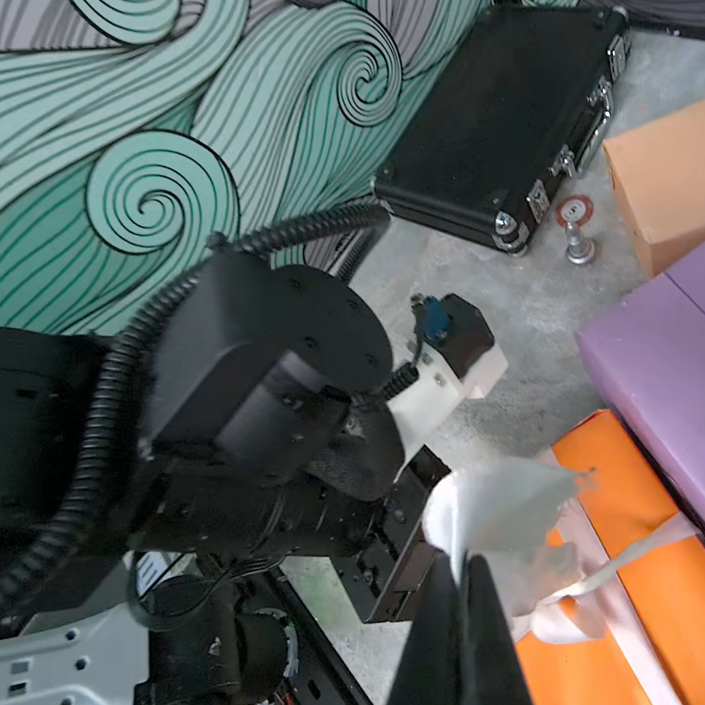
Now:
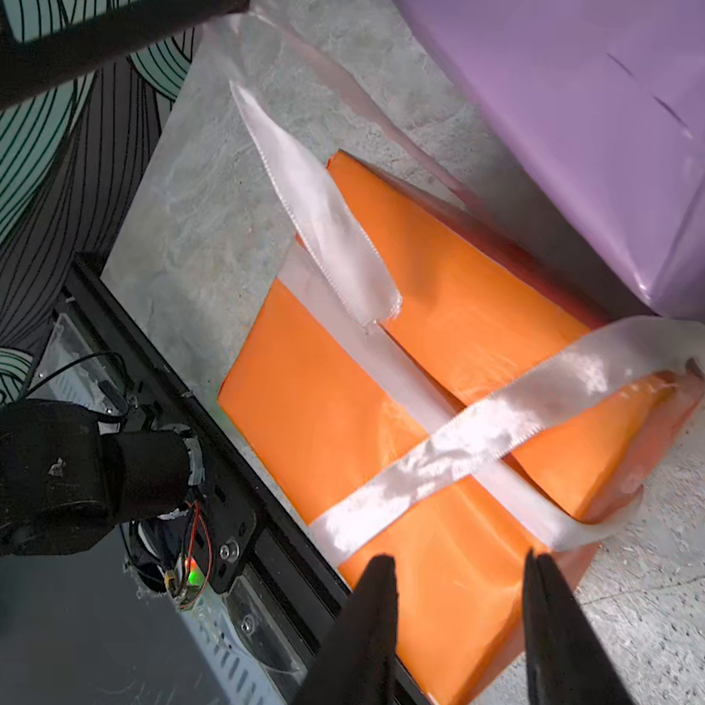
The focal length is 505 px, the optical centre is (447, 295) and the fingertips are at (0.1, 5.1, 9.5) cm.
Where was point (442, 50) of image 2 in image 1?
[614, 382]
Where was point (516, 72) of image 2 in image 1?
[675, 422]
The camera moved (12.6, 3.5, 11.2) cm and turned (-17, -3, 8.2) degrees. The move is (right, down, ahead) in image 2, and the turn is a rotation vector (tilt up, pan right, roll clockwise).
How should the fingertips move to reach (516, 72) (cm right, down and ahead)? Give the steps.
Same point in image 1: (675, 422)
Lens distortion: small
With the camera's turn undone = (675, 422) rotated by (17, 3, -8.2) degrees = (708, 236)
Disparity in x = 708 - 516 = 192 px
Pixels from centre = 708 - 447 = 261 px
Depth = (focal length · move right - pixels from centre · move ahead) / disparity = (505 · 12.6 - 261 · 11.2) / 192 = (6363 - 2923.2) / 192 = 3439.8 / 192 = 17.9 cm
Right of the camera ≈ 2.4 cm
Down from the camera ≈ -7.4 cm
From the fingertips = (right, down, depth) - fingertips = (2.4, -7.4, 17.9) - (0.1, 5.1, 9.5) = (2.3, -12.5, 8.4) cm
Is that point where the fingertips would close? no
